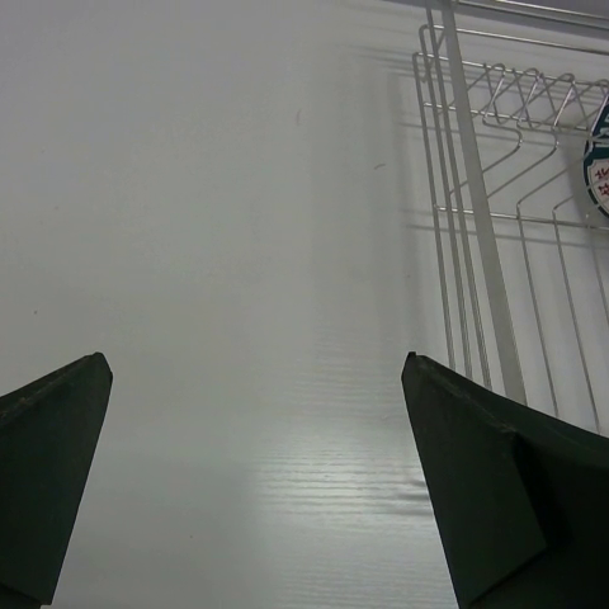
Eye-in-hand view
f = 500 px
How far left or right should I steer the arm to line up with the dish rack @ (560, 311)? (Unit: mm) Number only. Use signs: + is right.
232
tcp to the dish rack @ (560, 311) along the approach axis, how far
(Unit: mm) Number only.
163
